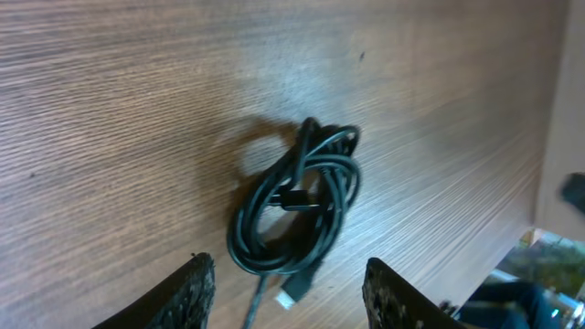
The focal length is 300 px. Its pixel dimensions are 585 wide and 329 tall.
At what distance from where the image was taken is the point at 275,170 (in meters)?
0.209

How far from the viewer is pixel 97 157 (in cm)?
16.2

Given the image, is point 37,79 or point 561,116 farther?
point 561,116

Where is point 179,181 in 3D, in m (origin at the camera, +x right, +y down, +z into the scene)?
(-0.074, 0.010, 0.192)

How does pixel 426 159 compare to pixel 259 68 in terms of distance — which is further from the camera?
pixel 426 159

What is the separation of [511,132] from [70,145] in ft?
1.967

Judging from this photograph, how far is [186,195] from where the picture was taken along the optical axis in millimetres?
196

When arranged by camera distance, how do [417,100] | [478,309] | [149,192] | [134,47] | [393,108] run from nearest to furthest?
[134,47] < [149,192] < [393,108] < [417,100] < [478,309]

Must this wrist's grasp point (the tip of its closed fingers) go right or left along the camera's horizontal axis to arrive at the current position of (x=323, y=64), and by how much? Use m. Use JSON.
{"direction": "right", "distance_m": 0.025}

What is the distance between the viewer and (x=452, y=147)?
392 millimetres

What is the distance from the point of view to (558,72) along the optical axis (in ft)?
1.870

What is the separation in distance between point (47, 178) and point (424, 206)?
0.378 meters

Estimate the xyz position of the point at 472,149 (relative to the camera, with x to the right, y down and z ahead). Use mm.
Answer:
(259, -23, 426)

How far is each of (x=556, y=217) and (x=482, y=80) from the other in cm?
49.5

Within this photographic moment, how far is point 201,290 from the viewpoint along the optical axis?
82 mm

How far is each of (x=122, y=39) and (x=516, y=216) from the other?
2.452ft

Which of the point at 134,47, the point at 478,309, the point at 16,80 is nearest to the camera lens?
the point at 16,80

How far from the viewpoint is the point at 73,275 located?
0.549ft

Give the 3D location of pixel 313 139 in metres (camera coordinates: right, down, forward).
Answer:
(0.014, -0.019, 0.213)

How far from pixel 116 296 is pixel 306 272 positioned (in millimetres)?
144

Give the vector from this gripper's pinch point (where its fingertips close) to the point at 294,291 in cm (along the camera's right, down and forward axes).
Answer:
(0.2, 7.8, 16.7)

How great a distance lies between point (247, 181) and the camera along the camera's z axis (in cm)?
22.1

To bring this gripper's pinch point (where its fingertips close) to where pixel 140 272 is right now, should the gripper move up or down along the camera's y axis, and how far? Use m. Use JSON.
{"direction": "down", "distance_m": 0.035}

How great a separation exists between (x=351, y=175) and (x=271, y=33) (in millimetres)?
127

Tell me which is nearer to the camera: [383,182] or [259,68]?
[259,68]

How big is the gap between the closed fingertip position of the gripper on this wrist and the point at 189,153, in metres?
0.124

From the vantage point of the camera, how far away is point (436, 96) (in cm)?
34.3
